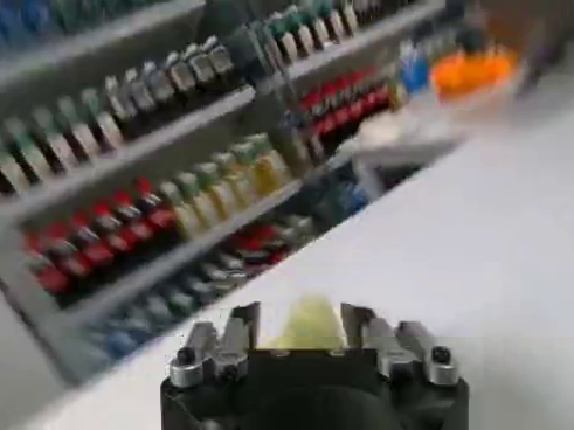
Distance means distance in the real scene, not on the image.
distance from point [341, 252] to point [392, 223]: 87 millimeters.
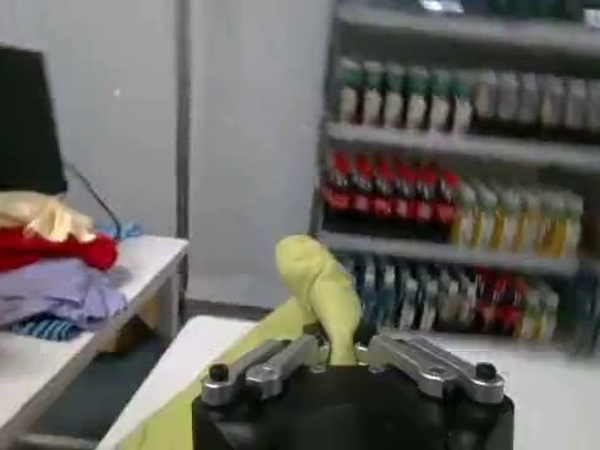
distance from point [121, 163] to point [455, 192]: 1515 millimeters.
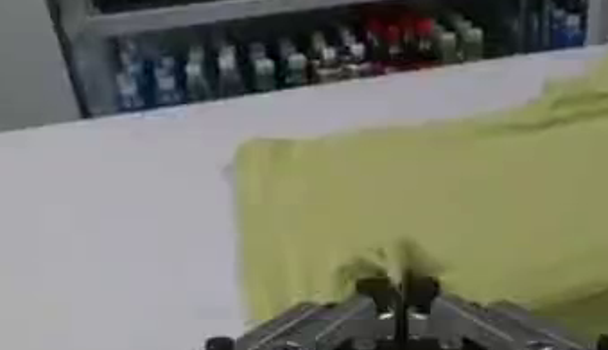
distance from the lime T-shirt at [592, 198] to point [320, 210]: 180 millimeters.
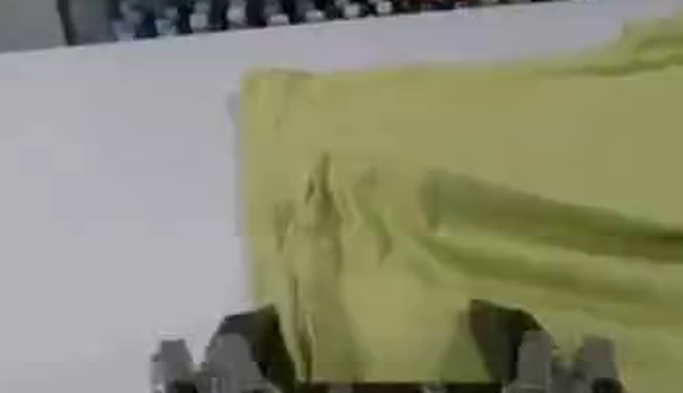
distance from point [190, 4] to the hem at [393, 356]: 1237 millimeters.
